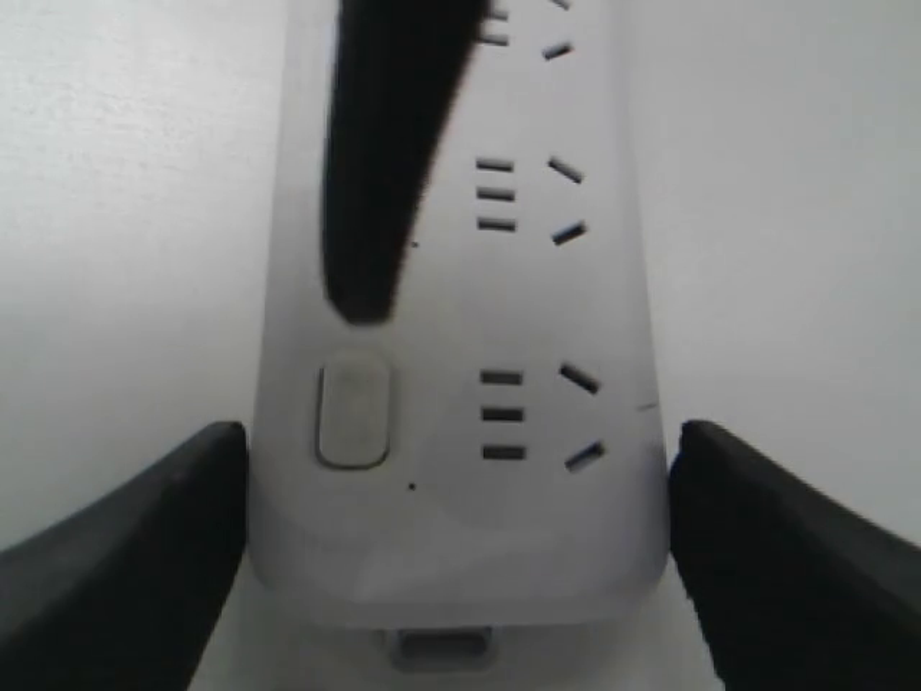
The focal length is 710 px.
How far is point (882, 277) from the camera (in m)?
0.175
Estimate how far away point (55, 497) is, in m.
0.127
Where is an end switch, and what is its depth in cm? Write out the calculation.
Location: (353, 415)
Opposite edges: (353, 353), (353, 468)
Size in pixels = 468 - 353 = 115 px
Physical size ≈ 1.9 cm
Depth = focal length × physical size / size in pixels = 710 × 1.9 / 115 = 11.7 cm
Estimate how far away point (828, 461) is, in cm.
15.8
